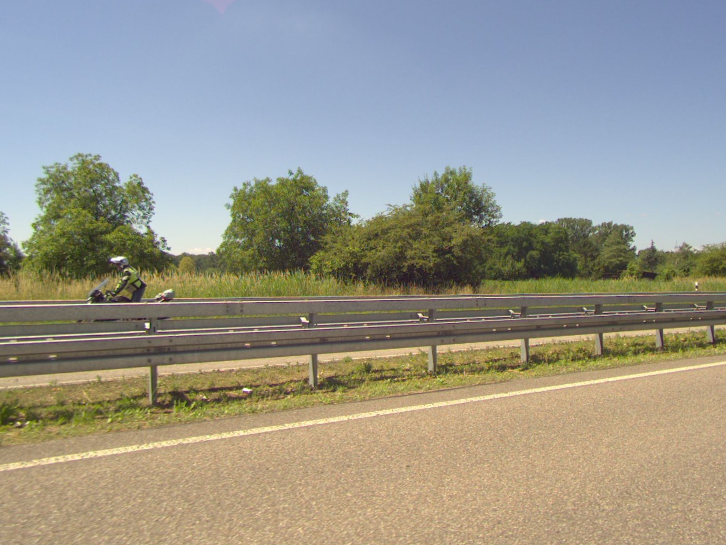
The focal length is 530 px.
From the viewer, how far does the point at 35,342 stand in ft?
16.2

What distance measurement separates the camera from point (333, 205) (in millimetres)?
52737

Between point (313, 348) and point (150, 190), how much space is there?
159 ft

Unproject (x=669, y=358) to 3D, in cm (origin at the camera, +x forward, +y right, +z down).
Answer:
(915, 514, 137)

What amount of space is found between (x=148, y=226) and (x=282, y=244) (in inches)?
480

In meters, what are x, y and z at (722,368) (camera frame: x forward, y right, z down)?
(8.24, 5.40, 1.38)

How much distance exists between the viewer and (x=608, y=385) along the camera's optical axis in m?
6.94

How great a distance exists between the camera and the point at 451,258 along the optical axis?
3099 cm

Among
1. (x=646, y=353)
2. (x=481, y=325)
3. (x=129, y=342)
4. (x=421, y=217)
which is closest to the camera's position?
(x=129, y=342)

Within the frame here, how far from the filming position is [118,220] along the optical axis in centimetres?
4710

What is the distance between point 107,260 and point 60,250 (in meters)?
4.99

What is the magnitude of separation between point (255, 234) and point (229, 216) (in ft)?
26.5

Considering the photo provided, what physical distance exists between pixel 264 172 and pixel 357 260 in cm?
2300

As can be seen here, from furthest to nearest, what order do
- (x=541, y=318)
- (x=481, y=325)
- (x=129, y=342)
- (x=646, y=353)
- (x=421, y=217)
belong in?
(x=421, y=217)
(x=646, y=353)
(x=541, y=318)
(x=481, y=325)
(x=129, y=342)

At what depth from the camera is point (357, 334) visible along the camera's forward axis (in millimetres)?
6912

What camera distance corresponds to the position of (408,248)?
29.2 m

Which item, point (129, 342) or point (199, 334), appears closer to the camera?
point (129, 342)

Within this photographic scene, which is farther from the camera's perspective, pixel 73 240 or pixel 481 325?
pixel 73 240

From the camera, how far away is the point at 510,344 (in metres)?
9.83

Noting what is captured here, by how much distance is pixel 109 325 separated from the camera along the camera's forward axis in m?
5.91

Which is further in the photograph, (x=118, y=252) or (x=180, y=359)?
(x=118, y=252)

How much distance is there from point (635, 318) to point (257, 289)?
650 inches

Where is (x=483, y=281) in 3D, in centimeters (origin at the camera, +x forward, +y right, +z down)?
(3072, 687, 49)
